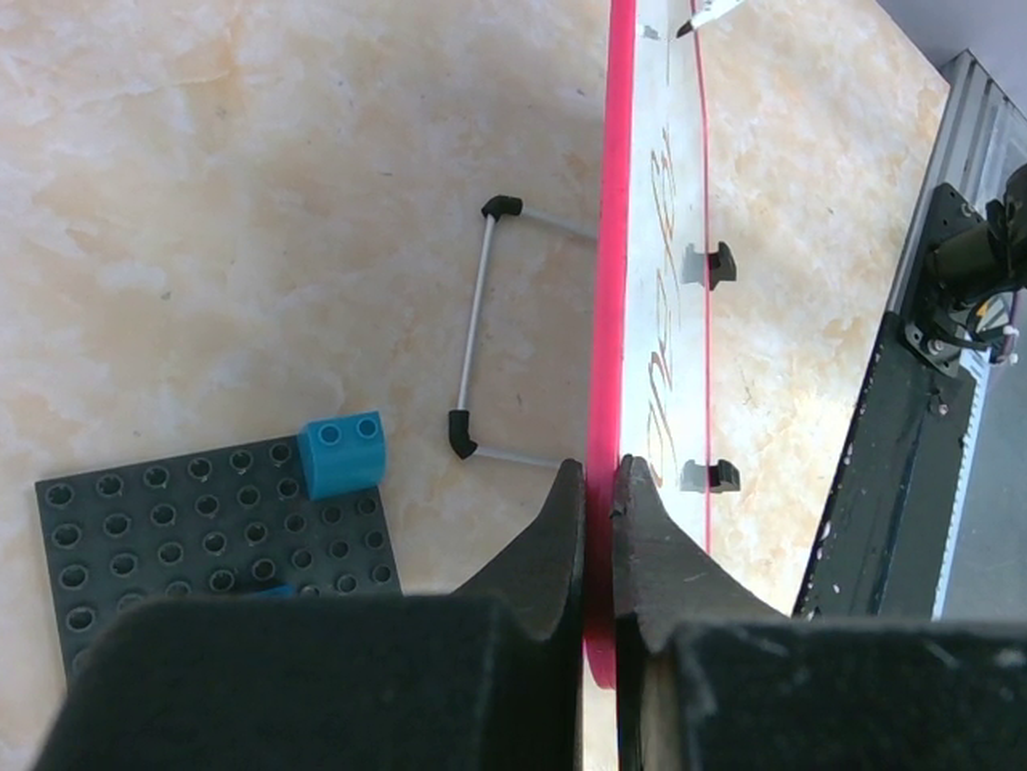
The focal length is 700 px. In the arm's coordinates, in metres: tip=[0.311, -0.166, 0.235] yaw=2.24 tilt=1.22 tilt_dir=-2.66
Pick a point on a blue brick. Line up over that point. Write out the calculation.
Blue brick: at (340, 442)
Where the gripper would land: (397, 548)
Offset right in the image ≈ -0.036 m
Offset up in the image ≈ 0.040 m
Image right, in the arm's axes = (cos(yaw), sin(yaw)) = (cos(2.24), sin(2.24)) = (-0.620, 0.784)
Image up, in the arm's axes = (-sin(yaw), cos(yaw)) = (-0.784, -0.620)
Move = offset right × image right + offset up × image up = -0.036 × (-0.620, 0.784) + 0.040 × (-0.784, -0.620) = (-0.009, -0.053) m
New position = tip + move = (0.311, -0.166) + (-0.009, -0.053) = (0.302, -0.219) m
Distance to move = √((-0.009)² + (-0.053)²) = 0.054 m
Already lined up (within 0.02 m)? 0.054 ≥ 0.02, so no
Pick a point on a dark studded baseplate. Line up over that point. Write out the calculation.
Dark studded baseplate: at (199, 522)
Where the gripper would land: (397, 548)
Offset right in the image ≈ -0.085 m
Offset up in the image ≈ 0.006 m
Image right, in the arm's axes = (cos(yaw), sin(yaw)) = (cos(2.24), sin(2.24)) = (-0.620, 0.784)
Image up, in the arm's axes = (-sin(yaw), cos(yaw)) = (-0.784, -0.620)
Move = offset right × image right + offset up × image up = -0.085 × (-0.620, 0.784) + 0.006 × (-0.784, -0.620) = (0.048, -0.070) m
New position = tip + move = (0.311, -0.166) + (0.048, -0.070) = (0.359, -0.236) m
Distance to move = √(0.048² + (-0.070)²) = 0.085 m
Already lined up (within 0.02 m)? 0.085 ≥ 0.02, so no
